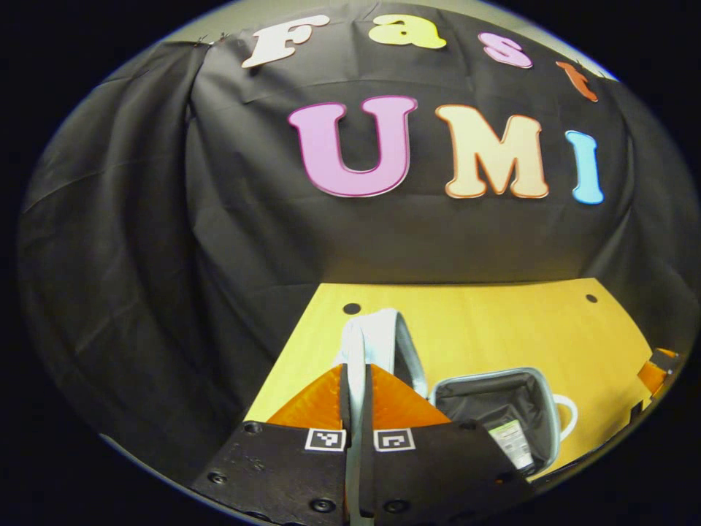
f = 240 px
In this image, the depth of the suitcase at (534, 387) is roughly 26.5 cm.
In this image, the depth of the table at (497, 329) is roughly 49.6 cm.
In this image, the depth of the spot at pixel (476, 326) is roughly 52.2 cm.
